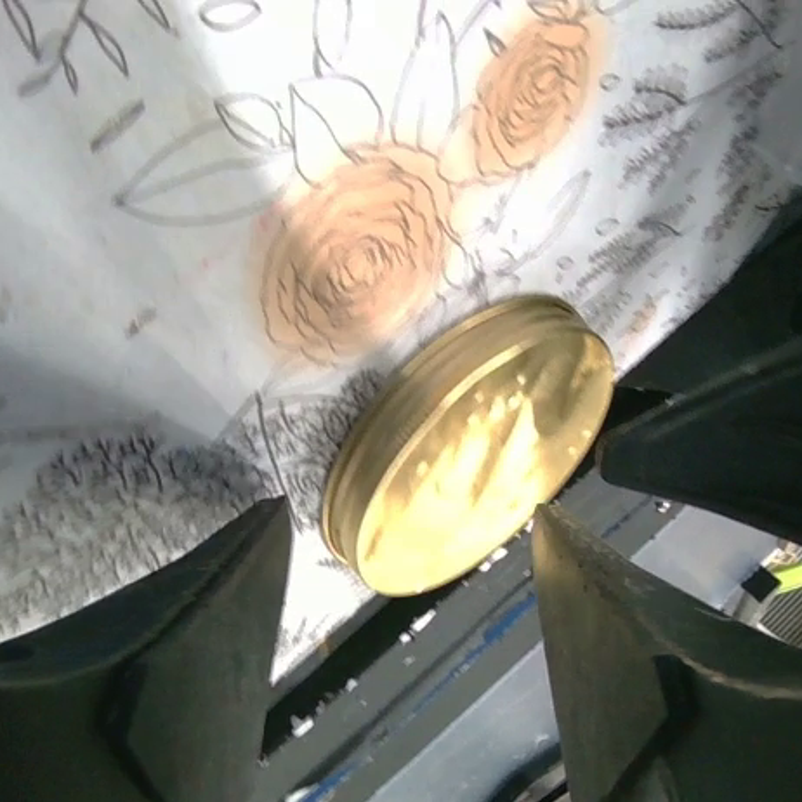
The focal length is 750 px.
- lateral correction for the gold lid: Right.
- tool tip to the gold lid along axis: 0.8 inches.
